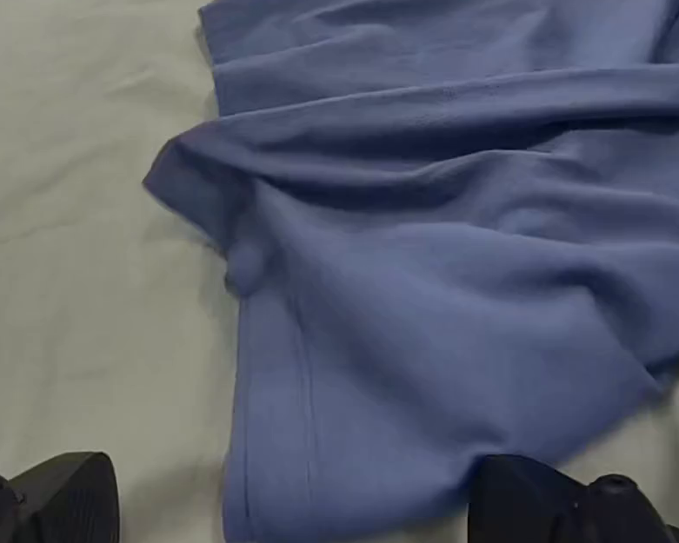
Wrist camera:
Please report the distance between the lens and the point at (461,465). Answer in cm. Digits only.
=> 14.2
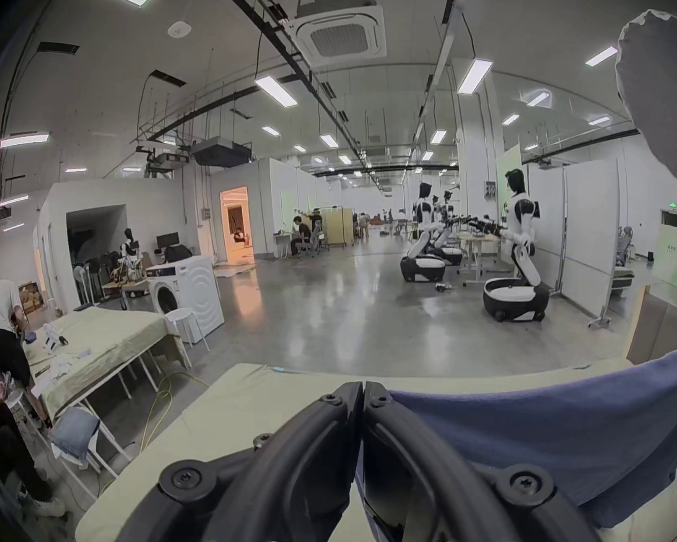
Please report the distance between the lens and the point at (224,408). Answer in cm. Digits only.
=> 74.6
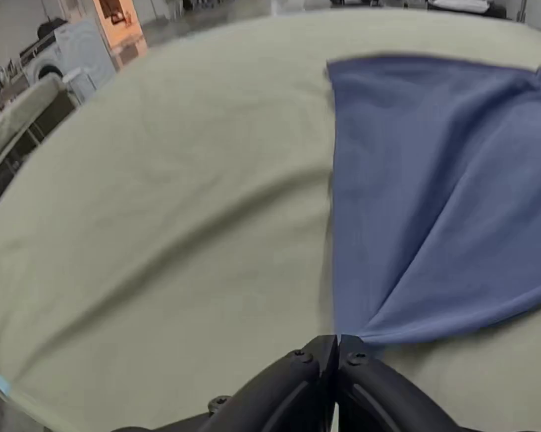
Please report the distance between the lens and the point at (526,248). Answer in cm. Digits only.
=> 14.5
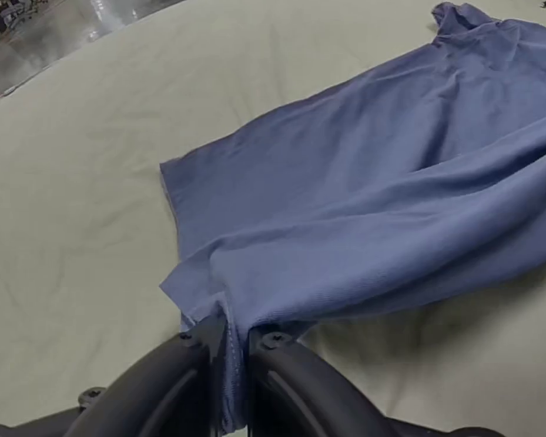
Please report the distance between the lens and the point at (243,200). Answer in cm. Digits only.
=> 32.2
